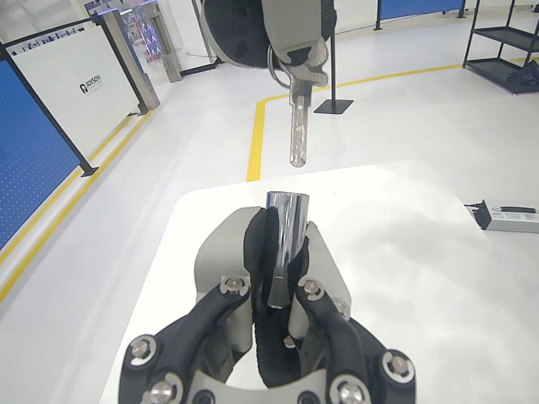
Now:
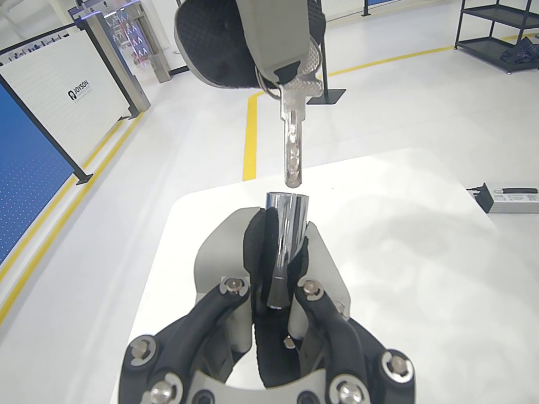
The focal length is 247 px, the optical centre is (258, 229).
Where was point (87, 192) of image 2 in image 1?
[91, 185]
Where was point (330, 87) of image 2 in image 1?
[338, 97]
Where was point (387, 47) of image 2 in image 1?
[397, 62]
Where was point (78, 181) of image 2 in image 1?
[83, 173]
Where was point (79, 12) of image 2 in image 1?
[96, 7]
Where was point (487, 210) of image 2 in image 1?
[484, 227]
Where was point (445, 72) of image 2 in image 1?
[452, 90]
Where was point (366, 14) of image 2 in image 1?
[377, 28]
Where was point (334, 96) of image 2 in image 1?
[342, 106]
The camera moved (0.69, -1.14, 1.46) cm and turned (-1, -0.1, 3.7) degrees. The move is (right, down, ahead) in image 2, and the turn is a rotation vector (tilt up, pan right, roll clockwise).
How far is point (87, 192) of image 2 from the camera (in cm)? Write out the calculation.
Match in image 1: (91, 185)
Lens distortion: too large to triangulate
Depth by eye: about 225.4 cm
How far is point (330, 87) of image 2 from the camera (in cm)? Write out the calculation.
Match in image 1: (338, 97)
Lens distortion: small
With the camera's turn undone = (338, 97) rotated by (1, 0.1, -3.7) degrees = (330, 86)
Disparity in y = 86 - 87 = -1 px, too small to triangulate
Depth by eye: about 247.7 cm
